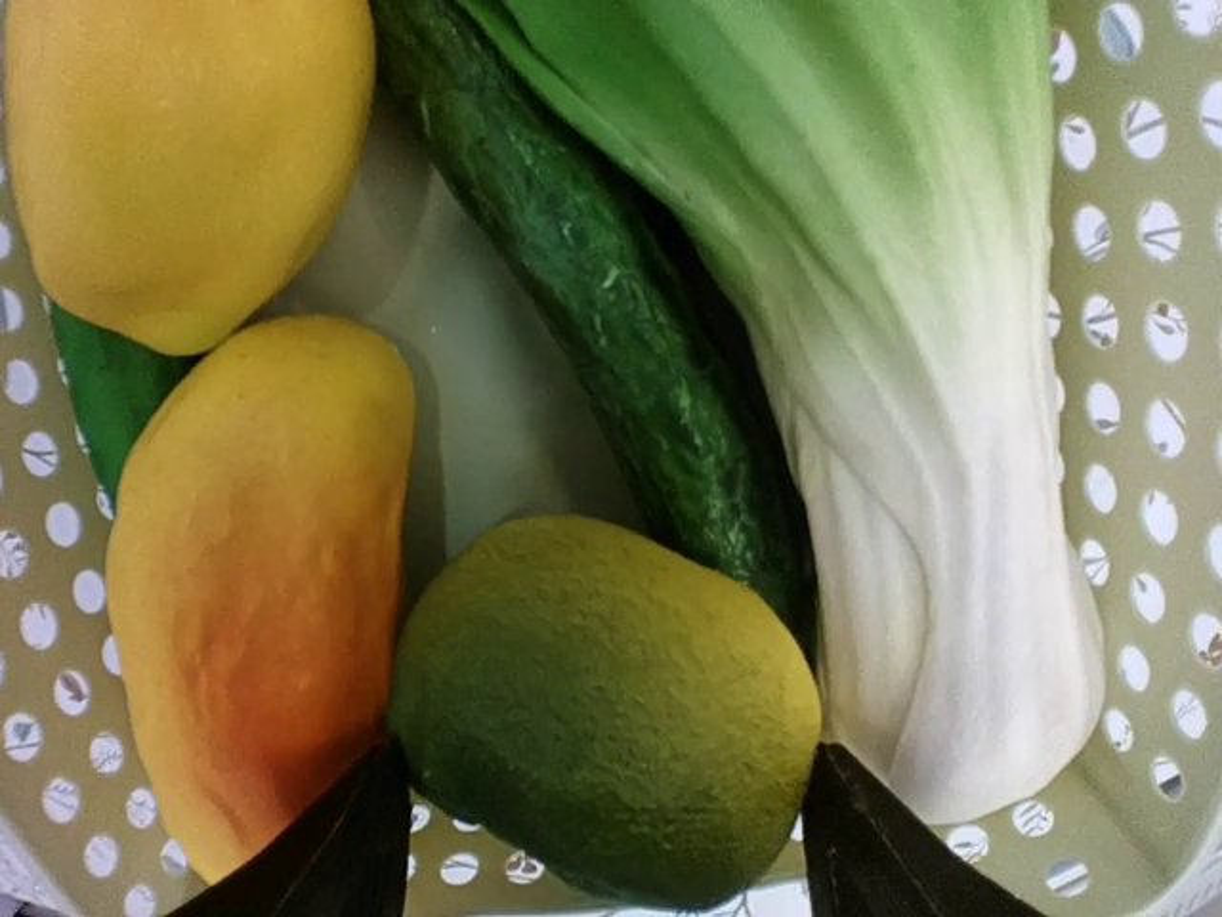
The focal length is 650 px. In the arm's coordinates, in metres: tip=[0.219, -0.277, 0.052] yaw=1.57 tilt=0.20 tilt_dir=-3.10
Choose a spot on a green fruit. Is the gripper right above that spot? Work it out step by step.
Green fruit: pixel (611, 707)
Spot straight below the gripper: (607, 779)
Offset right in the picture ≈ 0.001 m
Offset up in the picture ≈ 0.024 m
Picture right, in the arm's axes = (cos(yaw), sin(yaw)) = (cos(1.57), sin(1.57)) = (0.001, 1.000)
Picture up, in the arm's axes = (-sin(yaw), cos(yaw)) = (-1.000, 0.001)
Move = offset right × picture right + offset up × picture up = 0.001 × (0.001, 1.000) + 0.024 × (-1.000, 0.001) = (-0.024, 0.001) m
Target = tip + move = (0.219, -0.277) + (-0.024, 0.001) = (0.195, -0.276) m
Distance to move = √((-0.024)² + 0.001²) = 0.024 m
Lined up (within 0.02 m)? 0.024 ≥ 0.02, so no
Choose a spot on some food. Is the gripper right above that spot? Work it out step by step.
Food: pixel (249, 574)
Spot straight below the gripper: (607, 779)
Offset right in the picture ≈ -0.049 m
Offset up in the picture ≈ 0.037 m
Picture right, in the arm's axes = (cos(yaw), sin(yaw)) = (cos(1.57), sin(1.57)) = (0.001, 1.000)
Picture up, in the arm's axes = (-sin(yaw), cos(yaw)) = (-1.000, 0.001)
Move = offset right × picture right + offset up × picture up = -0.049 × (0.001, 1.000) + 0.037 × (-1.000, 0.001) = (-0.037, -0.049) m
Target = tip + move = (0.219, -0.277) + (-0.037, -0.049) = (0.182, -0.326) m
Distance to move = √((-0.037)² + (-0.049)²) = 0.061 m
Lined up (within 0.02 m)? 0.061 ≥ 0.02, so no
